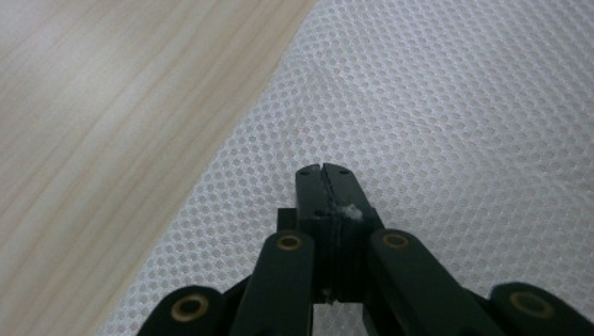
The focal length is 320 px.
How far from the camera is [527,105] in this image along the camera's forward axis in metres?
0.124

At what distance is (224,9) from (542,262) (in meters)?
0.169

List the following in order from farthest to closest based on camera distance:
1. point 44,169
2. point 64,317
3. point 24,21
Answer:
point 24,21
point 44,169
point 64,317

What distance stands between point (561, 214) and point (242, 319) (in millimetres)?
119

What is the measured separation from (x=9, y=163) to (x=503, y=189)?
0.697 ft

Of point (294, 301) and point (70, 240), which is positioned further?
point (70, 240)

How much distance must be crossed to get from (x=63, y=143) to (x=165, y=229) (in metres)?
0.067

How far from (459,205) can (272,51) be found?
0.101 metres

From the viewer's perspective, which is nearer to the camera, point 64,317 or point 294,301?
point 294,301

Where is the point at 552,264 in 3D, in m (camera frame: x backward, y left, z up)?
(-0.108, -0.088, -0.033)

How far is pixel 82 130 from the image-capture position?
0.474 feet

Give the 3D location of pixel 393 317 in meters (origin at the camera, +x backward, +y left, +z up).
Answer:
(-0.069, -0.021, -0.033)

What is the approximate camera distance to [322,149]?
5.23 inches

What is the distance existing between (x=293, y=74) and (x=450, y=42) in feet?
0.230

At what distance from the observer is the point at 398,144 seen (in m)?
0.128

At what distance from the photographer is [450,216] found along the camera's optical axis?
118mm

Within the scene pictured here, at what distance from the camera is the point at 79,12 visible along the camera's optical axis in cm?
16.9

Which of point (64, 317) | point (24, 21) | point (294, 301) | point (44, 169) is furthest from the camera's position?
point (24, 21)

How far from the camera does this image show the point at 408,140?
0.128m

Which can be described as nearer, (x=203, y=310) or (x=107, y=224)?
(x=203, y=310)

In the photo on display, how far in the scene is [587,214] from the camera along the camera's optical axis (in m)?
0.110

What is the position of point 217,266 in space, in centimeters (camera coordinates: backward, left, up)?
(-12.3, 3.1, -3.9)

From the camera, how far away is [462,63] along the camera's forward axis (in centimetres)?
13.4
